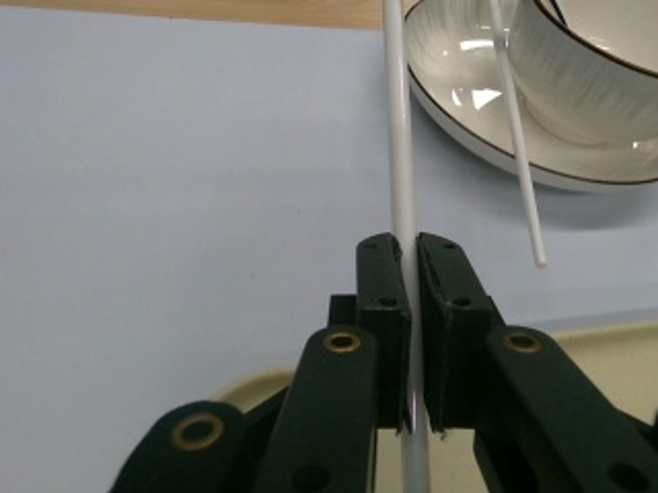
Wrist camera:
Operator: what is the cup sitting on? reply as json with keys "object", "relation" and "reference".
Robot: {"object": "cup", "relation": "on", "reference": "saucer"}
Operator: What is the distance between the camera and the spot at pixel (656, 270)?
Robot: 21 cm
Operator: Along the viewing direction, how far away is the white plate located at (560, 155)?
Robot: 24 cm
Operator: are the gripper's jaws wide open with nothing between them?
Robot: no, they're holding something
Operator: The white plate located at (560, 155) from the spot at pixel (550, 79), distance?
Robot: 5 cm
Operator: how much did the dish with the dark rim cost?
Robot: i can't tell its price from a photo.
